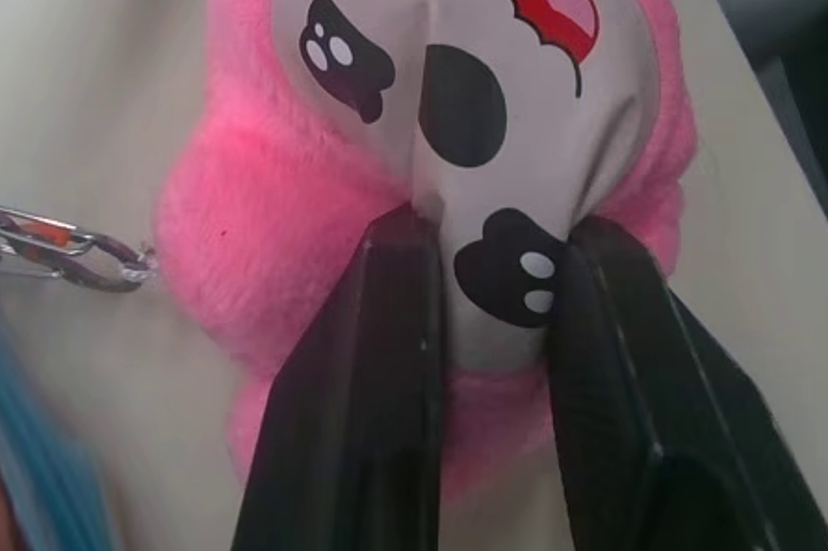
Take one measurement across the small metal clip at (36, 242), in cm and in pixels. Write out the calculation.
Real size ≈ 1.1 cm
Edge pixels: (28, 274), (43, 217)
Size in pixels = √((43 − 28)² + (274 − 217)²) = 59 px
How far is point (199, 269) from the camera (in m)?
0.092
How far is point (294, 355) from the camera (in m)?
0.069
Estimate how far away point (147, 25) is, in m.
0.147
